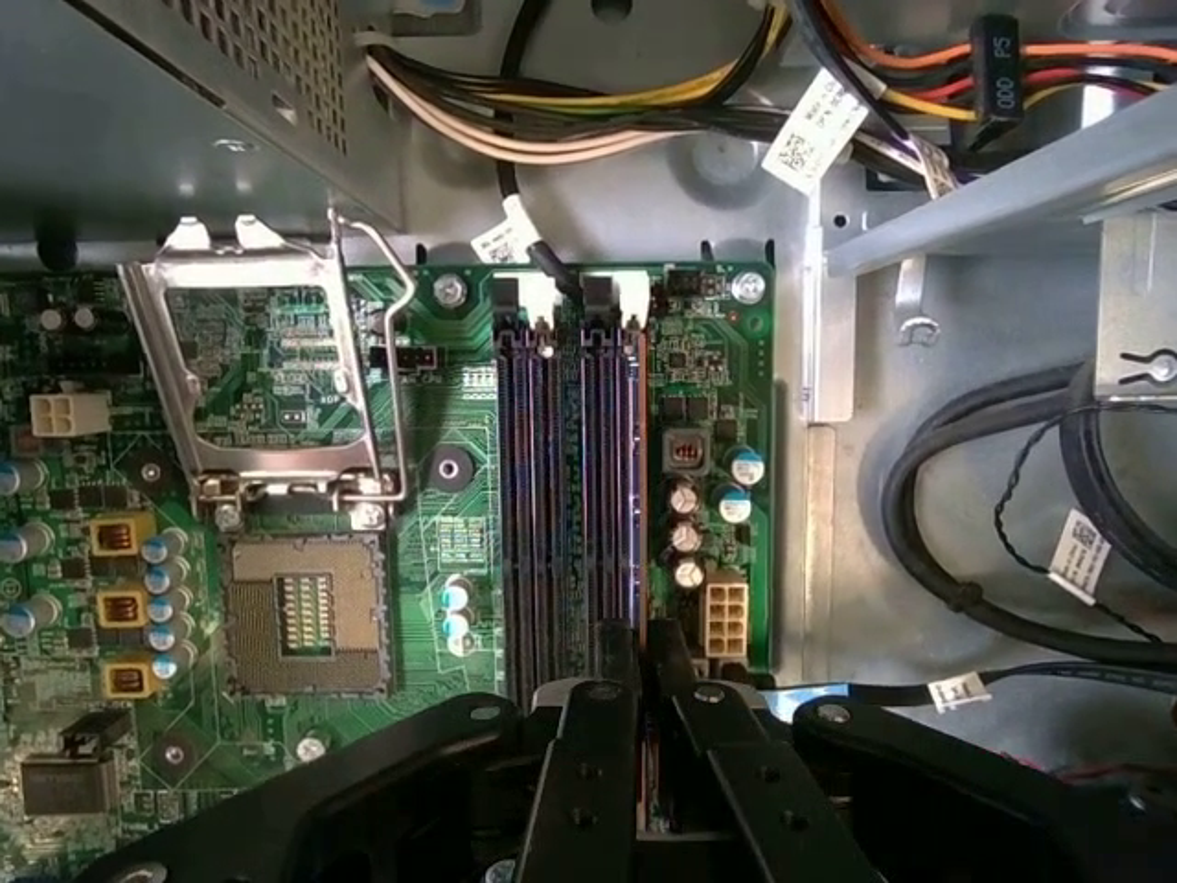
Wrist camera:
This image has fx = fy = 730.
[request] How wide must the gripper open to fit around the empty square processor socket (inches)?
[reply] 1.6 inches.
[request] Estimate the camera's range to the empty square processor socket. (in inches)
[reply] 7.2 inches.
